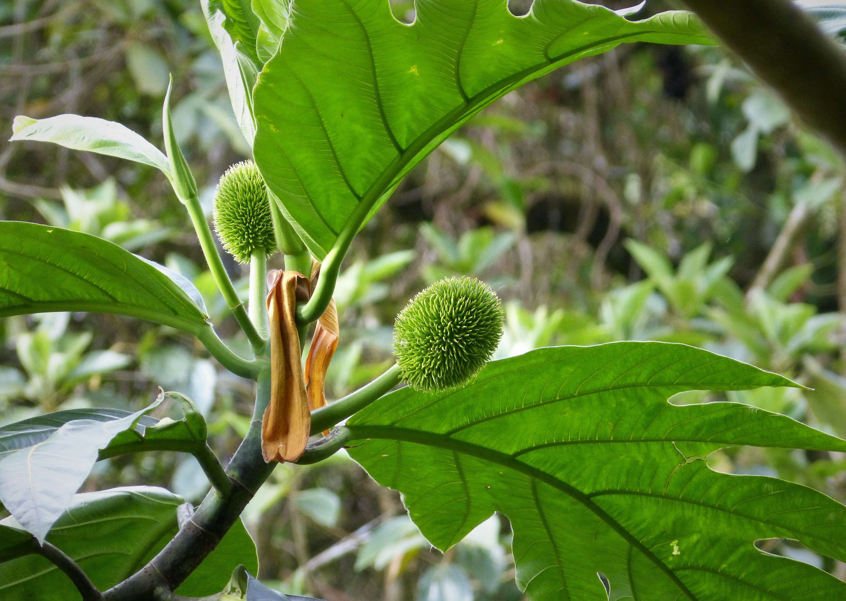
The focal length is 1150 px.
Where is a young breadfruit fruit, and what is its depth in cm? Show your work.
Location: (447, 333)
Endpoints: (406, 381), (489, 286)
Size in pixels = sqrt((489 - 406)**2 + (381 - 286)**2) = 126 px
Real size ~ 8.4 cm
Depth = focal length * real size / size in pixels = 1150 * 8.4 / 126 = 76.7 cm
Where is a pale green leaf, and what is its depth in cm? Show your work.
Location: (92, 138)
Endpoints: (16, 121), (167, 158)
Size in pixels = sqrt((167 - 16)**2 + (158 - 121)**2) = 155 px
Real size ~ 10.3 cm
Depth = focal length * real size / size in pixels = 1150 * 10.3 / 155 = 76.4 cm
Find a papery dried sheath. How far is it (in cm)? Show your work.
Location: (285, 371)
Endpoints: (285, 461), (287, 271)
Size in pixels = sqrt((287 - 285)**2 + (461 - 271)**2) = 190 px
Real size ~ 11.2 cm
Depth = focal length * real size / size in pixels = 1150 * 11.2 / 190 = 67.8 cm
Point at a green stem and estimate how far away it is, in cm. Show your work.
Location: (222, 274)
Endpoints: (188, 199), (257, 353)
Size in pixels = sqrt((257 - 188)**2 + (353 - 199)**2) = 169 px
Real size ~ 10.5 cm
Depth = focal length * real size / size in pixels = 1150 * 10.5 / 169 = 71.4 cm
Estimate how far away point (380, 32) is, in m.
0.66
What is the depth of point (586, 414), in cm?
75.4
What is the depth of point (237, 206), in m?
0.79
